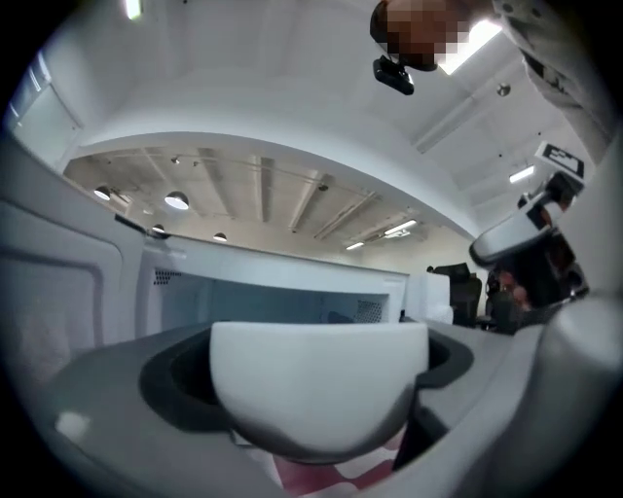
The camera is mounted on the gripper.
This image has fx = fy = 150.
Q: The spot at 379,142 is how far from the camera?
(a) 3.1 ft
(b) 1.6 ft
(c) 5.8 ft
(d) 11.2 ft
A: (c) 5.8 ft
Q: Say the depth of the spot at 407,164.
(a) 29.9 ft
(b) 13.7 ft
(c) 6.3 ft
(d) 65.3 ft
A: (c) 6.3 ft
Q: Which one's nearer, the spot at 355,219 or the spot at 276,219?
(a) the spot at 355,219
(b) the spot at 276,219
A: (a) the spot at 355,219
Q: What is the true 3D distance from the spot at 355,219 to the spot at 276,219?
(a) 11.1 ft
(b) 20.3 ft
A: (a) 11.1 ft
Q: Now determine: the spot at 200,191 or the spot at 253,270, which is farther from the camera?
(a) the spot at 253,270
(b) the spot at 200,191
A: (b) the spot at 200,191
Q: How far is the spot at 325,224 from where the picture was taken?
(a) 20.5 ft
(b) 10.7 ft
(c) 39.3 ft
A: (a) 20.5 ft
